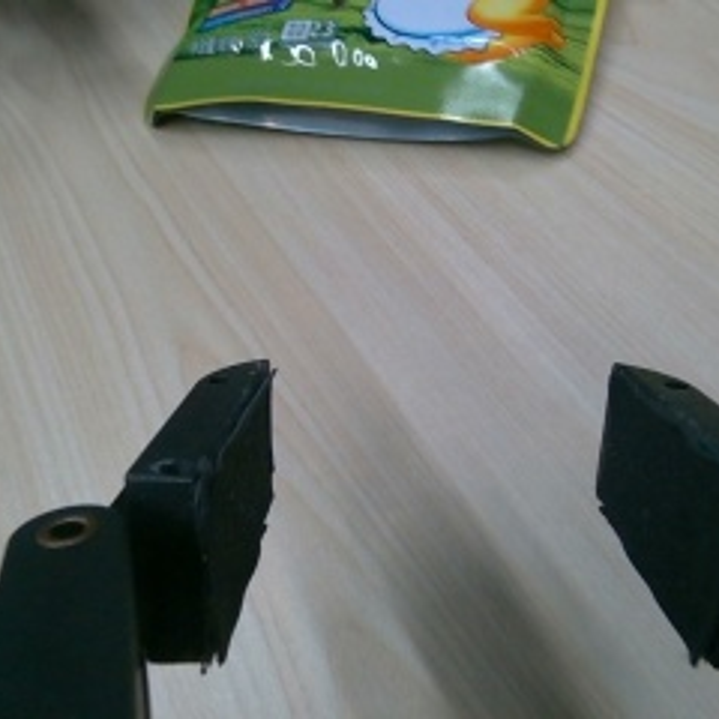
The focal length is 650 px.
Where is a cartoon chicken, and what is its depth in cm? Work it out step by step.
Pixel: (477, 31)
Edges: (372, 31), (561, 31)
Apparent size = 561 - 372 = 189 px
Physical size ≈ 5.6 cm
Depth = focal length · physical size / apparent size = 650 · 5.6 / 189 = 19.3 cm
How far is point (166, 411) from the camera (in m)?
0.16
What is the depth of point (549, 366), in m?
0.15
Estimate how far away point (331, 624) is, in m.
0.13
